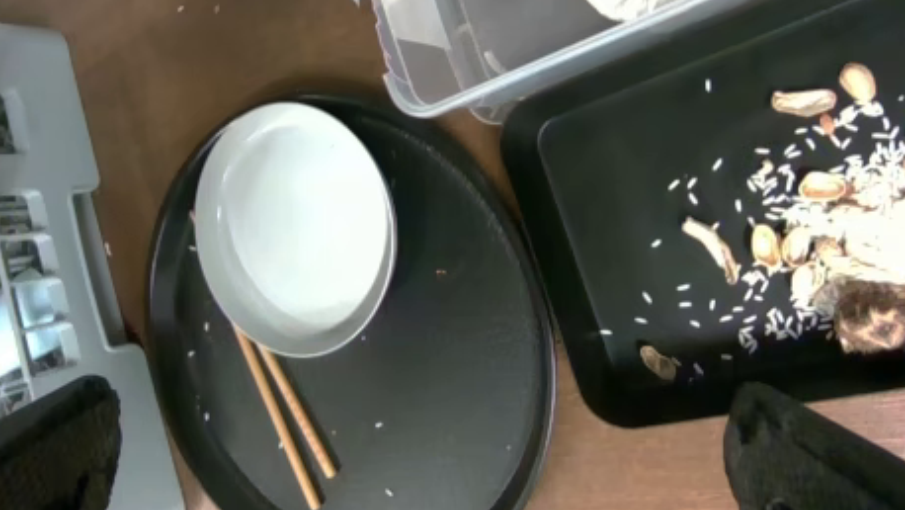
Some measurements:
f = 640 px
[INFO] the round tray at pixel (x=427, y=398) forward offset from the gripper tips along the gripper's pointing direction: 267 millimeters
